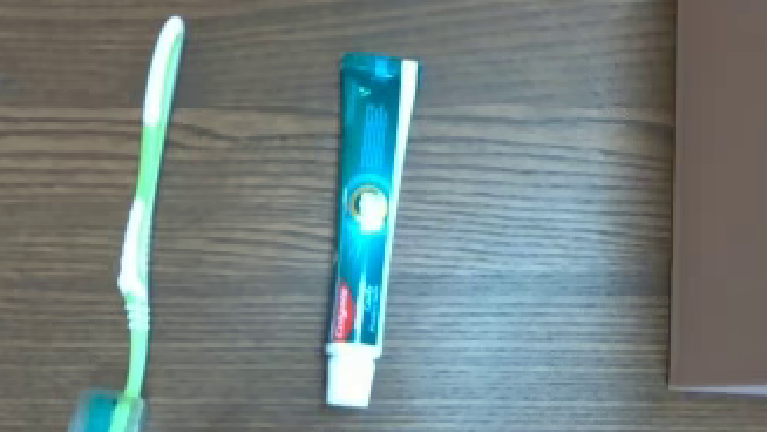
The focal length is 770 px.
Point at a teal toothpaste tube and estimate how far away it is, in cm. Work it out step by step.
Pixel: (376, 76)
Edge pixels: (362, 407), (379, 58)
Size in the image = √((379 - 362)² + (407 - 58)²) = 349 px
True size ≈ 14.3 cm
Depth = focal length · true size / size in the image = 770 · 14.3 / 349 = 31.6 cm
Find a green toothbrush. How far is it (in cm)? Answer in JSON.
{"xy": [106, 426], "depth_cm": 27.8}
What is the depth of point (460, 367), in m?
0.305
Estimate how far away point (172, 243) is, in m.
0.305
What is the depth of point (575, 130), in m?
0.328
